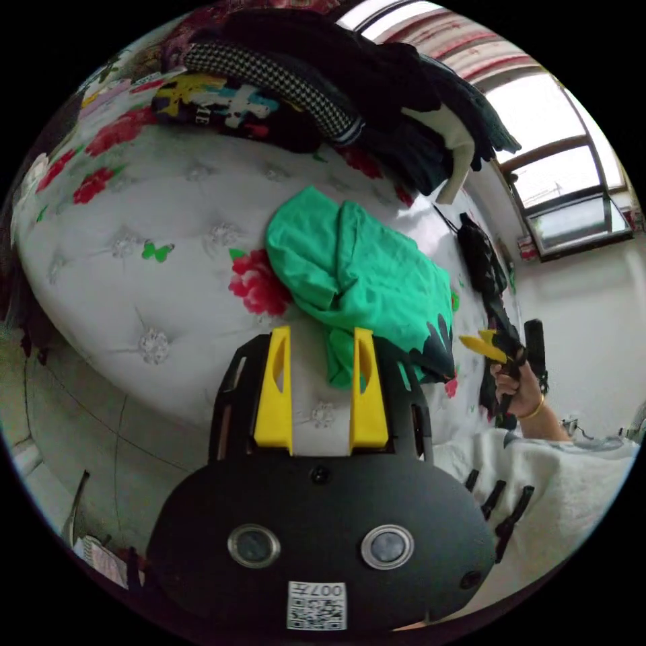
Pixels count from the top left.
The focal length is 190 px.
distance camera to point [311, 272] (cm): 22.5
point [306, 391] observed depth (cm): 21.8
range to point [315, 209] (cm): 25.9
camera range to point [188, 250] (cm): 17.4
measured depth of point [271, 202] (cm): 23.4
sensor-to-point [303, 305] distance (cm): 22.3
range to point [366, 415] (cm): 6.9
